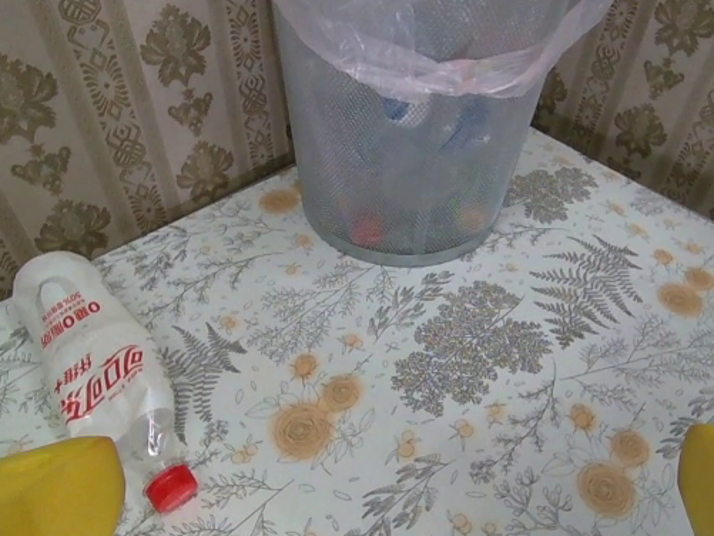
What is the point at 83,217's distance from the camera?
1.737 feet

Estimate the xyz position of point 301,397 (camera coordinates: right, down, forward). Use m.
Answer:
(-0.042, 0.100, 0.434)

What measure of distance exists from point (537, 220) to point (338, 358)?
271 millimetres

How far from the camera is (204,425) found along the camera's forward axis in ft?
1.369

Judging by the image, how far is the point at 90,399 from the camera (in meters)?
0.391

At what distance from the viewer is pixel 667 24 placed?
0.586 m

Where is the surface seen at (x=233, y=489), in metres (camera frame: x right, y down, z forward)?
(-0.084, 0.151, 0.384)

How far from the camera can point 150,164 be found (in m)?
0.547

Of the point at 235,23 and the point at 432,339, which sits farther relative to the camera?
the point at 235,23

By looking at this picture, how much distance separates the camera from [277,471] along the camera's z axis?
39.3 centimetres

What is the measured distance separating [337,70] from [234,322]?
0.227 metres

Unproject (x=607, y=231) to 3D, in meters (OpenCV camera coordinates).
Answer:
(0.264, -0.038, 0.568)

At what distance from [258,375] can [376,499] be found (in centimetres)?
13.5

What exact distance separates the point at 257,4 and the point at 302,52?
0.169m

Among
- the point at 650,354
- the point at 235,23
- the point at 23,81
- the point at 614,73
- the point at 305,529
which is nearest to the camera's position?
the point at 305,529

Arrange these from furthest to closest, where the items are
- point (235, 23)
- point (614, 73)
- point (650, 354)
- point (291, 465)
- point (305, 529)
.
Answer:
point (614, 73)
point (235, 23)
point (650, 354)
point (291, 465)
point (305, 529)

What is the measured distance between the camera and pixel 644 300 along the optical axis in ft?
1.651

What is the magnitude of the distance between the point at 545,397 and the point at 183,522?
27.7cm

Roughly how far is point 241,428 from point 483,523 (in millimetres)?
184

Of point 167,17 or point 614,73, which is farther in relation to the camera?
point 614,73

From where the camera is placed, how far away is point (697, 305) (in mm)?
498

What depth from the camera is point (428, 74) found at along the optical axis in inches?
14.35

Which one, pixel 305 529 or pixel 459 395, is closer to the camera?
pixel 305 529
